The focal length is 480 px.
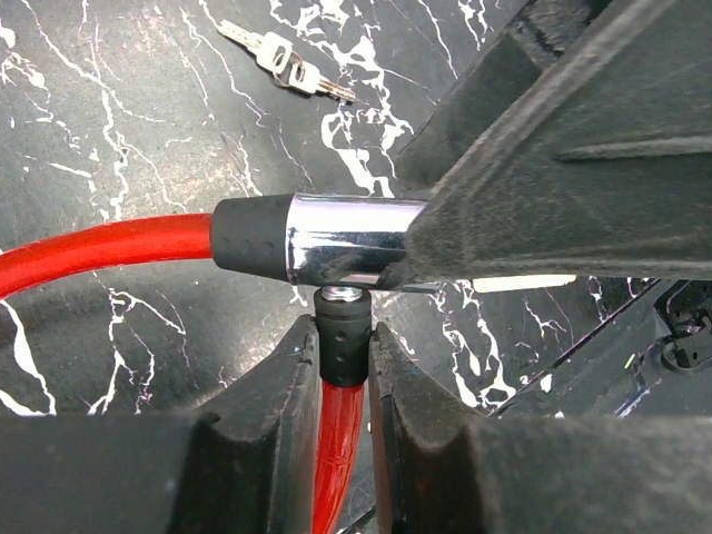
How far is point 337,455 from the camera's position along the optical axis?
15.0cm

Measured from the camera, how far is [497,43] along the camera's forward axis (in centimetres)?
14.3

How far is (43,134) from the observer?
0.734ft

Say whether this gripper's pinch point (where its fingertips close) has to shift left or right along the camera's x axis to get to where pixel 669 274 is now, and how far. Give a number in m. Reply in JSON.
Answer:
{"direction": "right", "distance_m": 0.061}

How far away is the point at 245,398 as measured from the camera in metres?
0.082

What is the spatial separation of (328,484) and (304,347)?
0.210 ft

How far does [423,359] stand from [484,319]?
0.171ft

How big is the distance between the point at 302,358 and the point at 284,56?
21.7cm

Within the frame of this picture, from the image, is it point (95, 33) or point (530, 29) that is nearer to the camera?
point (530, 29)

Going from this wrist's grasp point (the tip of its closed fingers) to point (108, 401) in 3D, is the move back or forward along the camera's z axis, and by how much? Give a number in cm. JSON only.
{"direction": "forward", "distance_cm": 7.9}

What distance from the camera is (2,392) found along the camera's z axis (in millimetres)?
212

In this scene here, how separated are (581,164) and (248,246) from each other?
7.7cm

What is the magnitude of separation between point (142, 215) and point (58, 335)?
0.069 meters

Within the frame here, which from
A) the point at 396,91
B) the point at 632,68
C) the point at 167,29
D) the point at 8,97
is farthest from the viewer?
the point at 396,91

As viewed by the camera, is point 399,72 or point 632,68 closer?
point 632,68

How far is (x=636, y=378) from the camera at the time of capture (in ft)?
1.217

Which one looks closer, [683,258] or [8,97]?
[683,258]

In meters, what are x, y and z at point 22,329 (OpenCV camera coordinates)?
(-0.153, 0.029, 0.216)

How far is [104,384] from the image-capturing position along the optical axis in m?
0.228

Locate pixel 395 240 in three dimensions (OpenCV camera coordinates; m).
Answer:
(0.009, -0.006, 0.116)

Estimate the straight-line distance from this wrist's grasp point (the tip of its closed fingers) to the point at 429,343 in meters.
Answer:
0.161

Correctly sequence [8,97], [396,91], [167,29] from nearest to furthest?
[8,97] < [167,29] < [396,91]

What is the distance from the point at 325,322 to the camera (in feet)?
0.417

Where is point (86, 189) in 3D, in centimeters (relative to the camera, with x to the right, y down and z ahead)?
(-13.0, -3.7, 23.0)

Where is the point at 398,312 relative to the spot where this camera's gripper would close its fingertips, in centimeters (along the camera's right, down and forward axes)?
(3.0, 0.8, 14.3)

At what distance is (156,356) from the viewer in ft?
0.780

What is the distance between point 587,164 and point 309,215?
6.2 centimetres
